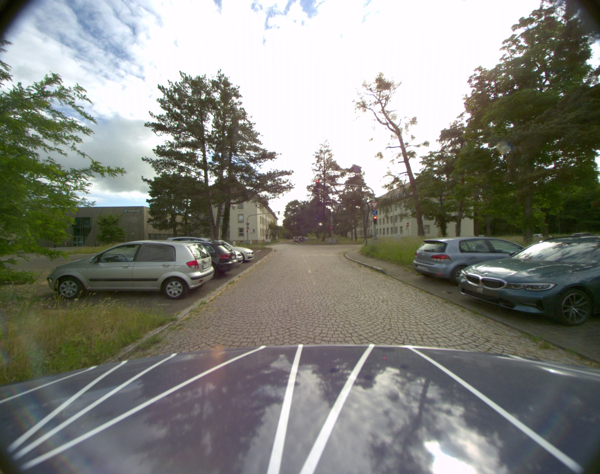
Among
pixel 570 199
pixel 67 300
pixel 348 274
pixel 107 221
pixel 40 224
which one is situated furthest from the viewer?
pixel 570 199

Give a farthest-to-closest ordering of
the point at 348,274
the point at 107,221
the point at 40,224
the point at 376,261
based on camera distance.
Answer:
the point at 107,221, the point at 376,261, the point at 348,274, the point at 40,224

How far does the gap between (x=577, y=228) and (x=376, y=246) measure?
98.6 metres

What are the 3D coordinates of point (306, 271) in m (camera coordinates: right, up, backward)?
(0.27, -1.55, -10.26)

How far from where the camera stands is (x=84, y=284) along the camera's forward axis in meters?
5.05

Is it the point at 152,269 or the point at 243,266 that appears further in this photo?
the point at 243,266

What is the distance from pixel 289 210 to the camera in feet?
204

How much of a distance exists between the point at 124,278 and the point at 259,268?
24.0ft

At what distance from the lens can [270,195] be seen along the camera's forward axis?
2645 cm

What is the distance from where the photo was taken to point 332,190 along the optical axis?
4432cm

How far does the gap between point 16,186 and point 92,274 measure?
222 cm

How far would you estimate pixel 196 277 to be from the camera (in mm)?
5569

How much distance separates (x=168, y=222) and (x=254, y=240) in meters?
19.3

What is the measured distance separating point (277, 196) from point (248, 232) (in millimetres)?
19836

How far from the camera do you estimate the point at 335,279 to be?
7947mm

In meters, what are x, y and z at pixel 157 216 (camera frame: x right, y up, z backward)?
(-32.73, 5.21, -47.87)

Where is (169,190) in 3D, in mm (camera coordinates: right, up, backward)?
(-12727, 4770, -20404)

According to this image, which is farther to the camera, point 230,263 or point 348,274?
point 348,274

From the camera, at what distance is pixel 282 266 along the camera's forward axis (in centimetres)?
1205

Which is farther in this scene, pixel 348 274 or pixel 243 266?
pixel 243 266

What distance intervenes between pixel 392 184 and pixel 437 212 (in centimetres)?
1023

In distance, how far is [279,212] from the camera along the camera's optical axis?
44.6 meters

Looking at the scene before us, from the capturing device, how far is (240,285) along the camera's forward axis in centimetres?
769
